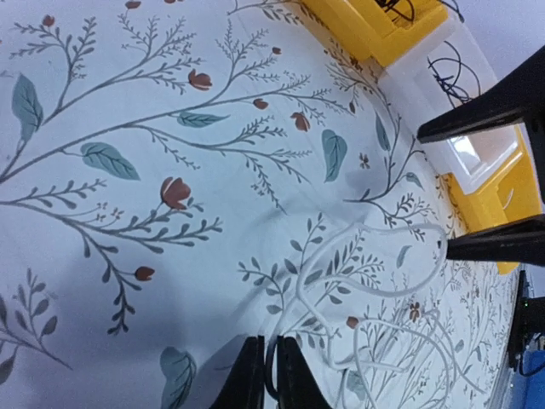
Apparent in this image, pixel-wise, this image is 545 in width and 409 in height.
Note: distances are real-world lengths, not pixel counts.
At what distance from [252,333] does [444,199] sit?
0.689 feet

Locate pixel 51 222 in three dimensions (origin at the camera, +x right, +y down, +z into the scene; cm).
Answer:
(-6.9, 0.7, 7.4)

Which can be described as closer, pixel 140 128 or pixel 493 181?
pixel 140 128

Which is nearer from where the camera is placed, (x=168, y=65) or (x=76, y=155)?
(x=76, y=155)

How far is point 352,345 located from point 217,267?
0.081 m

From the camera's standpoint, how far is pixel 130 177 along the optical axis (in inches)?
3.64

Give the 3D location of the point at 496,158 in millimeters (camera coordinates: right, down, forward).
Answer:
(180, -33, 181)

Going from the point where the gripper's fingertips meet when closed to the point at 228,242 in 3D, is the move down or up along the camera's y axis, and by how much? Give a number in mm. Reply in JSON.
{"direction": "up", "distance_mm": 36}

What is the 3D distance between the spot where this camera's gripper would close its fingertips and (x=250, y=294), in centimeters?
2.2

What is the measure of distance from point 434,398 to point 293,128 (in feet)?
0.713

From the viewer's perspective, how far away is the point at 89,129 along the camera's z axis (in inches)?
3.44

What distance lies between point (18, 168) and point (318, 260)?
4.93 inches

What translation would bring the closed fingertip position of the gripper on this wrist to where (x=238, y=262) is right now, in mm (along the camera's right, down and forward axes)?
(-12, -29, 14)

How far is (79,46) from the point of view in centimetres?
9.0

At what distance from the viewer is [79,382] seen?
65 mm

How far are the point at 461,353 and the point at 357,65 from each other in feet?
0.858

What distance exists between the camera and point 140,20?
0.108 metres

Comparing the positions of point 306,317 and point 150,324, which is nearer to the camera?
point 150,324

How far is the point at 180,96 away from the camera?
0.111 metres

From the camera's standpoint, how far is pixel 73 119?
0.084m

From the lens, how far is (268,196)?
12.3 cm

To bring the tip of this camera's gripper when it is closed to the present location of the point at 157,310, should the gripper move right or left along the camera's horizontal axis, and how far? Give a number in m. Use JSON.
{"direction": "left", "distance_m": 0.037}

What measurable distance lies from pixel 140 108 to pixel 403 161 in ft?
0.579

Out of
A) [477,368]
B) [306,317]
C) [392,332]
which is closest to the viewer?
[306,317]

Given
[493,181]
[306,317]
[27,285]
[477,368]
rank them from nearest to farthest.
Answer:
[27,285] → [306,317] → [493,181] → [477,368]

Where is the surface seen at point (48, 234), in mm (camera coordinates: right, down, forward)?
(-69, 11, 72)

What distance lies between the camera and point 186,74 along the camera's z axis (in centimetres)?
11.5
